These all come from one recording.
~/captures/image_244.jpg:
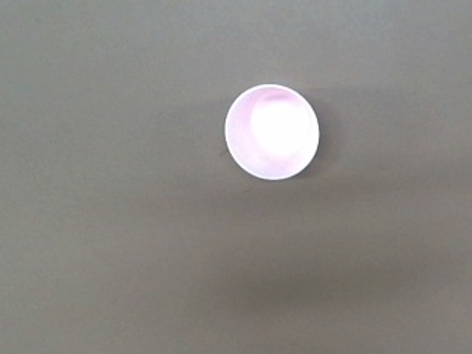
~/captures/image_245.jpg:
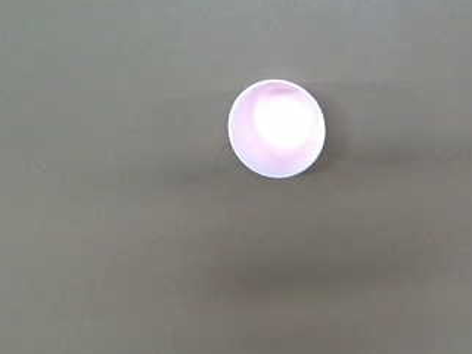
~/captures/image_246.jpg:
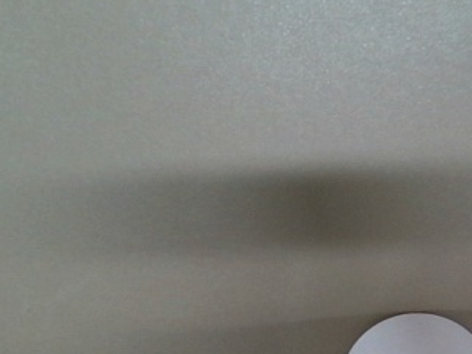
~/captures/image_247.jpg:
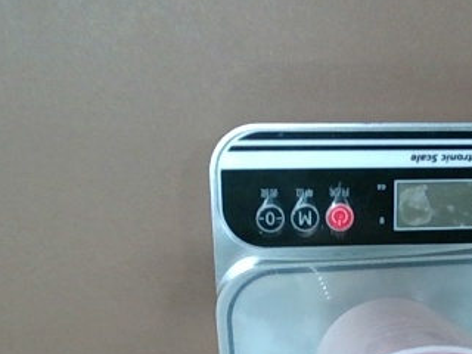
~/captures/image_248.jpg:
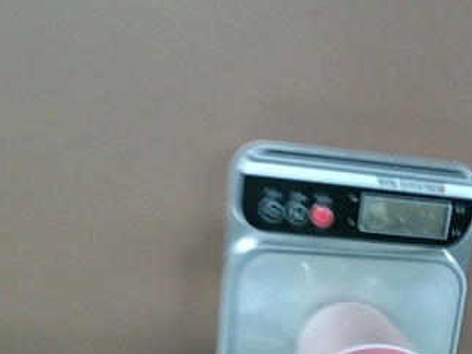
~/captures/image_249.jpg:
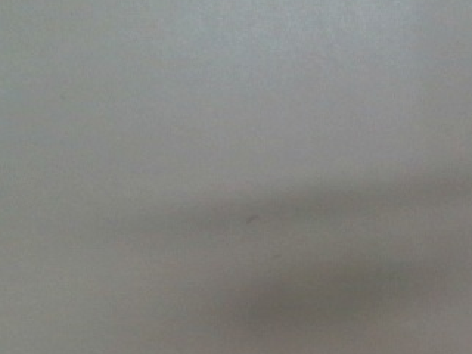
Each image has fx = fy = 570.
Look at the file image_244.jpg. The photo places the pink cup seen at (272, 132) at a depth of 0.531 meters.
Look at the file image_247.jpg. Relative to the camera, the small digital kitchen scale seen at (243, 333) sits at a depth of 0.238 meters.
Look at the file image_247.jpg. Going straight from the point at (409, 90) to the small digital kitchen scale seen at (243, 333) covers 0.128 meters.
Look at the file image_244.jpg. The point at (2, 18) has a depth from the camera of 0.569 meters.
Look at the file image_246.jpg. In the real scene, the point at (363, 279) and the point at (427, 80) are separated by 0.076 meters, point to point.
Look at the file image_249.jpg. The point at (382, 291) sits 0.542 meters from the camera.
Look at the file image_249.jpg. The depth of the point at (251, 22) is 0.515 meters.
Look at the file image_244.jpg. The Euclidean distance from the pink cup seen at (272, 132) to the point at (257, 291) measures 0.173 meters.
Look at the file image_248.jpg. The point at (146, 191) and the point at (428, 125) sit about 0.176 meters from each other.
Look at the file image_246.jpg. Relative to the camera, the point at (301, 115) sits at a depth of 0.206 meters.
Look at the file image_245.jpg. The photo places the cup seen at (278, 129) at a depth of 0.511 meters.
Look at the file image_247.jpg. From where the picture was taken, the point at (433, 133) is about 0.234 meters away.
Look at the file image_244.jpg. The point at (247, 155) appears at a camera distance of 0.505 meters.
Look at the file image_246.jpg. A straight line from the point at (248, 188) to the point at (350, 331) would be 0.068 meters long.
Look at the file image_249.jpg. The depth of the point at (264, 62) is 0.519 meters.
